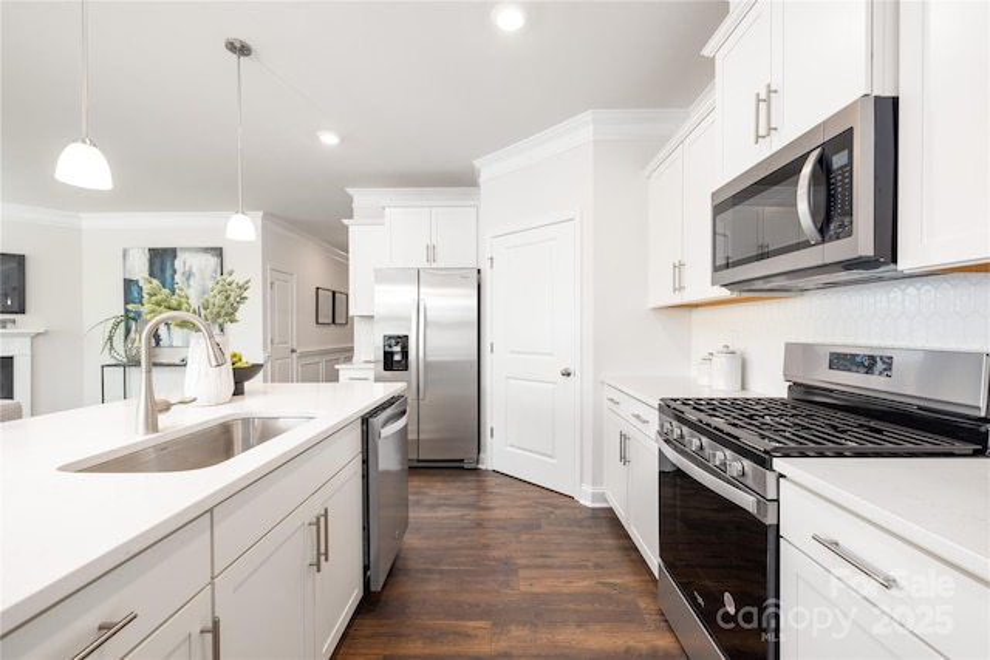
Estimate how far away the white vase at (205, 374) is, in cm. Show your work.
Endpoints: (200, 333), (200, 406)
Physical size ≈ 30.5 cm
Size in pixels = 406 - 333 = 73 px
Focal length ≈ 420 px
Depth = focal length * physical size / size in pixels = 420 * 30.5 / 73 = 175.5 cm
